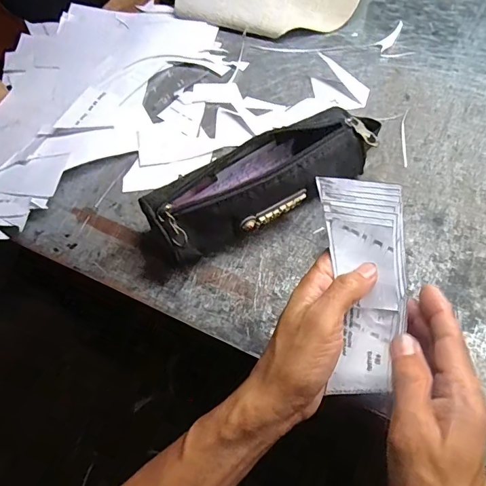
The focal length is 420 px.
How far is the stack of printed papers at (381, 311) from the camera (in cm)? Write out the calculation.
Opposite edges: (356, 179), (365, 394)
Actual size: about 15.6 cm
Size in pixels = sqrt((365 - 356)^2 + (394 - 179)^2) = 215 px
Distance from the camera = focal length * actual size / size in pixels = 420 * 15.6 / 215 = 30.5 cm
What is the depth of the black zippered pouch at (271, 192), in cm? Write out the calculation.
Opposite edges: (158, 238), (379, 122)
Actual size: about 24.0 cm
Size in pixels = sqrt((379 - 158)^2 + (238 - 122)^2) = 250 px
Distance from the camera = focal length * actual size / size in pixels = 420 * 24.0 / 250 = 40.3 cm
